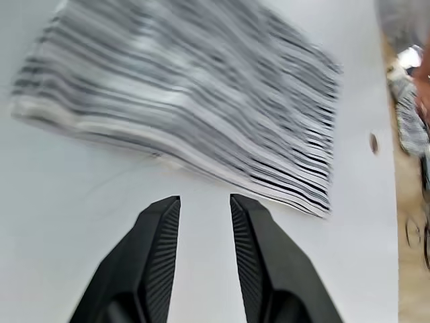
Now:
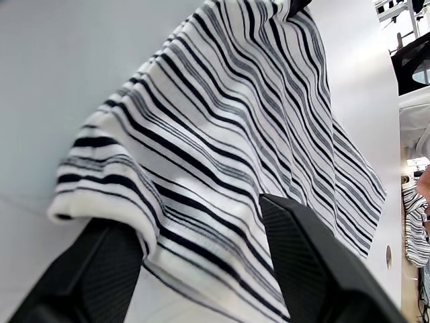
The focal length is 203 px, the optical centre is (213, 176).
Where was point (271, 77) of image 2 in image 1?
out of view
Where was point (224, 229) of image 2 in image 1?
[171, 101]
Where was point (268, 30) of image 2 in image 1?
out of view
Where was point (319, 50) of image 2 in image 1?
out of view
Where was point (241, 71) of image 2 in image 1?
out of view
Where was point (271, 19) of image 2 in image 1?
out of view
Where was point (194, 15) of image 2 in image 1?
out of view
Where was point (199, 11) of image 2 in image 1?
out of view
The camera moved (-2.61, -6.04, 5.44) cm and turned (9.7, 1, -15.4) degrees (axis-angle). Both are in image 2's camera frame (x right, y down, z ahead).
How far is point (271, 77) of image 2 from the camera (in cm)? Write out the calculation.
In image 1: out of view, so can't triangulate
Depth by eye ≈ 14.4 cm
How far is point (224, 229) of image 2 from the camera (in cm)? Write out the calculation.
In image 1: (171, 101)
Lens distortion: small
Corrected for the turn = (171, 101) rotated by (-9.7, -1, 15.4) degrees = (186, 129)
Shift in y = 129 - 229 = -100 px
Pixels from centre = 129 - 176 = -47 px
Depth = (focal length * move down - pixels from centre * move ahead) / shift = (203 * (-6.04) - (-47) * 5.44) / (-100) = (-1226.12 - (-255.68)) / (-100) = -970.44 / (-100) = 9.7 cm
